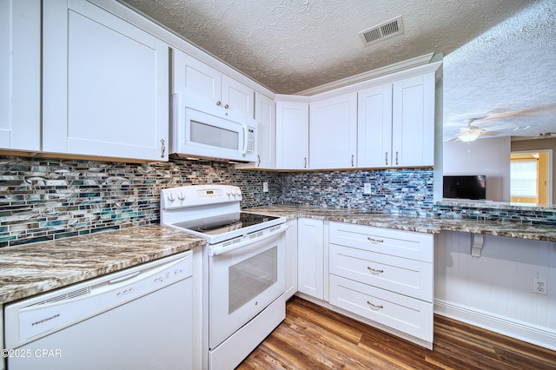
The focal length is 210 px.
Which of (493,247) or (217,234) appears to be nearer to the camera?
(217,234)

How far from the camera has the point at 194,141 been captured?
4.82 ft

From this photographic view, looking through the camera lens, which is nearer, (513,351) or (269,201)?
(513,351)

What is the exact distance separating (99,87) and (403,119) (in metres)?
2.19

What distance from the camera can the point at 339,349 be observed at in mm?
1506

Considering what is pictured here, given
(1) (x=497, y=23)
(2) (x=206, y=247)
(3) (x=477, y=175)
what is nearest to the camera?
(2) (x=206, y=247)

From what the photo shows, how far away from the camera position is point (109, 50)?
1.10m

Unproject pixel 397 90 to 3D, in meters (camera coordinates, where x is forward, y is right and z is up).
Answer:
(1.85, 1.08, 0.85)

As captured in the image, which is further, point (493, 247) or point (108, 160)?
point (493, 247)

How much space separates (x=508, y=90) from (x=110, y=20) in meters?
3.96

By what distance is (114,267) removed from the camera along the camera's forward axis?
811mm

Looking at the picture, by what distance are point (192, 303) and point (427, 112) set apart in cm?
223

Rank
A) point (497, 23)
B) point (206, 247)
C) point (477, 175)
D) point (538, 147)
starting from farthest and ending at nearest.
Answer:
1. point (538, 147)
2. point (477, 175)
3. point (497, 23)
4. point (206, 247)

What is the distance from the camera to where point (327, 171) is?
2.49 meters

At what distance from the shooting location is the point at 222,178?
2.10 meters

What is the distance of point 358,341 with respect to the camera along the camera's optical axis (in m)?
1.58

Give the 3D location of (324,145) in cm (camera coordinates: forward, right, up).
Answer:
(225, 51, 43)

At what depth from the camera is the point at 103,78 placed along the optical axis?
1.08 metres

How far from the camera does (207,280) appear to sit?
46.8 inches

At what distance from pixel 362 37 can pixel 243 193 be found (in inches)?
70.8

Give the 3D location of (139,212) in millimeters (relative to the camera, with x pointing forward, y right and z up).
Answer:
(1478, -998, -197)

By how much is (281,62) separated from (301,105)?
0.51 meters

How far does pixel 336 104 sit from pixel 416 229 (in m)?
1.42
